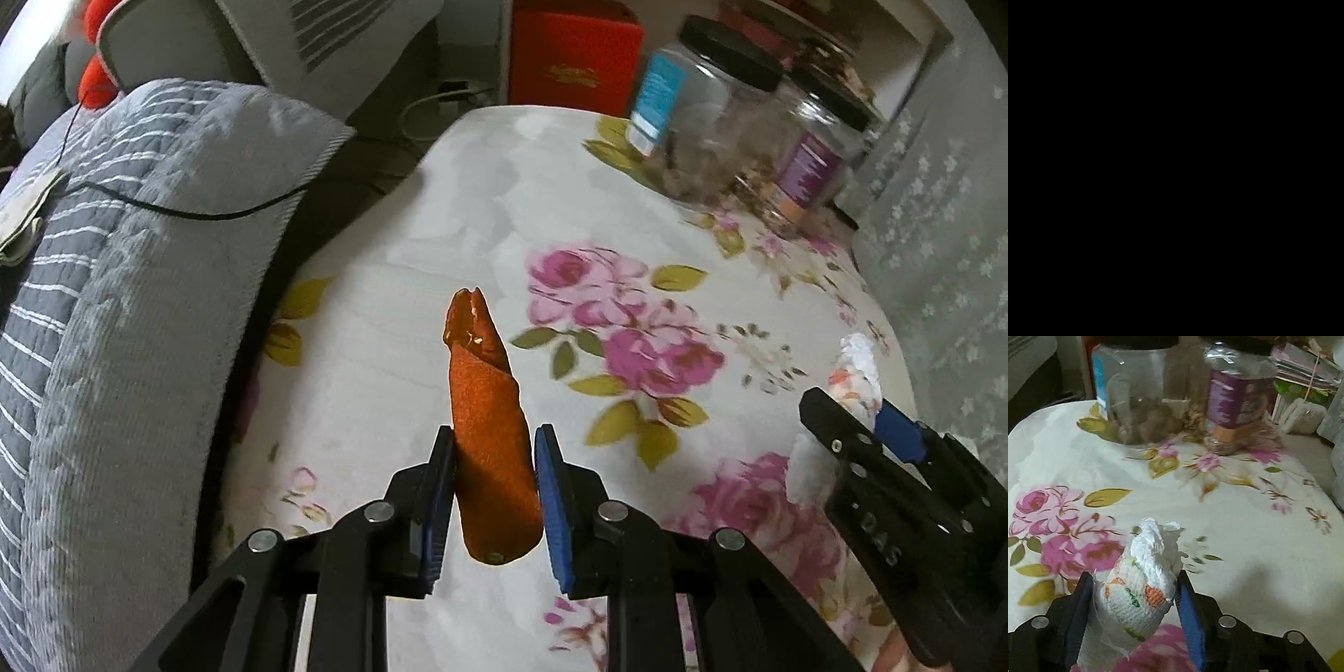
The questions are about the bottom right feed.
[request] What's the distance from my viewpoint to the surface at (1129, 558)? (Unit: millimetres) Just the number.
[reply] 106
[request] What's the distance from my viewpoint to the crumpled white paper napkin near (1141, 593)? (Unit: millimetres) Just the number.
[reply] 95
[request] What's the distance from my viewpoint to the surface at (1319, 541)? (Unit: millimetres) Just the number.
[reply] 249
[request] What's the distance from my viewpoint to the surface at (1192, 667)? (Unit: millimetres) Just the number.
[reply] 161
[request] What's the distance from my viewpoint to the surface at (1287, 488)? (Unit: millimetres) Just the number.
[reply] 291
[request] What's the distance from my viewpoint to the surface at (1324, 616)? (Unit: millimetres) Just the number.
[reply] 192
